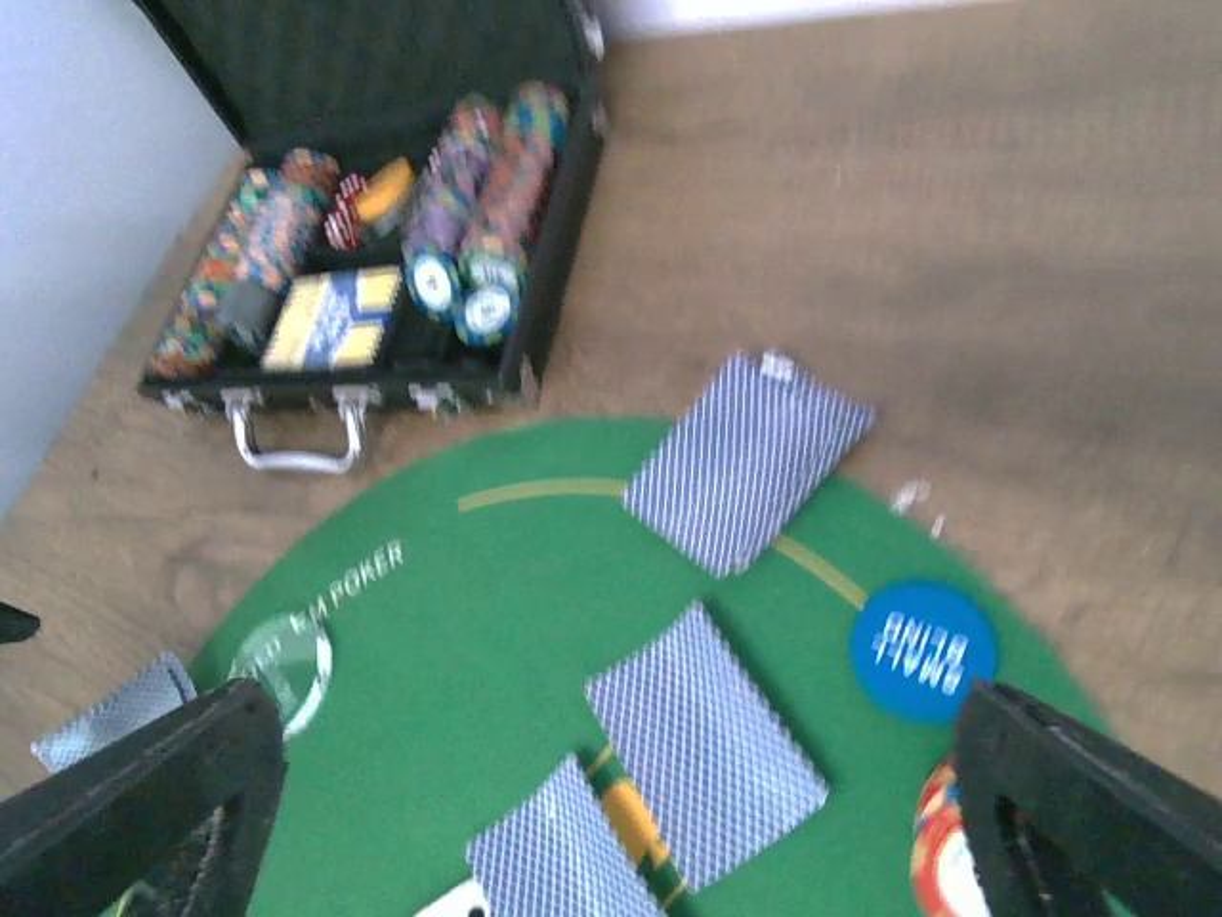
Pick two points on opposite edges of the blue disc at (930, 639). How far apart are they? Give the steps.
Physical size ≈ 5.0 cm
Endpoints: (871, 699), (971, 599)
Size in pixels = √((971 - 871)² + (699 - 599)²) = 141 px
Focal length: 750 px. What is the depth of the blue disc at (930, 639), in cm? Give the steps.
Depth = focal length × physical size / size in pixels = 750 × 5.0 / 141 = 26.6 cm
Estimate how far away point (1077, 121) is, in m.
0.330
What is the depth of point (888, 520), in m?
0.291
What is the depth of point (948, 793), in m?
0.217
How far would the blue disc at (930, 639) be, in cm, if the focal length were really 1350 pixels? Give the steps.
Depth = focal length × physical size / size in pixels = 1350 × 5.0 / 141 = 47.9 cm
